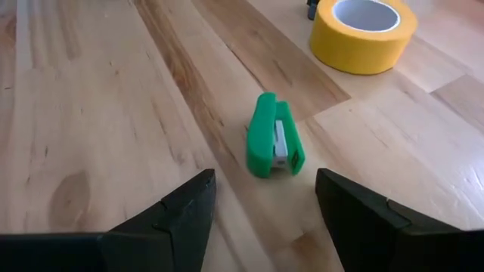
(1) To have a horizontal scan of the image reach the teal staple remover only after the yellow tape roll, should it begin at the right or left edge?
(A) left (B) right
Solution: B
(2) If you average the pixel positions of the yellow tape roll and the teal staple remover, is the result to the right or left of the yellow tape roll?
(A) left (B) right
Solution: A
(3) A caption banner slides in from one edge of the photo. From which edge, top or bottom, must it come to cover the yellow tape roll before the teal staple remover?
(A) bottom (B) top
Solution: B
